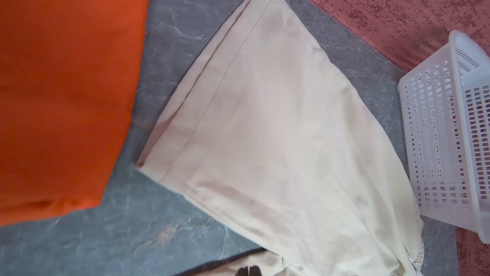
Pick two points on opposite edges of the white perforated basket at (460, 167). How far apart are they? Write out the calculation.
Real span ≈ 30.1 cm
Edge pixels: (442, 47), (469, 229)
Span in pixels = sqrt((469 - 442)^2 + (229 - 47)^2) = 184 px
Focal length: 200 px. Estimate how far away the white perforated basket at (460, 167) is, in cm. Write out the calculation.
Distance = focal length * real span / span in pixels = 200 * 30.1 / 184 = 32.7 cm
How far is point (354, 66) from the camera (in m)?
0.377
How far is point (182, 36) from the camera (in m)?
0.218
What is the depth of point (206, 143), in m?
0.216
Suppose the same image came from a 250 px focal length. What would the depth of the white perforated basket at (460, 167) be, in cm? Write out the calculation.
Distance = focal length * real span / span in pixels = 250 * 30.1 / 184 = 40.9 cm
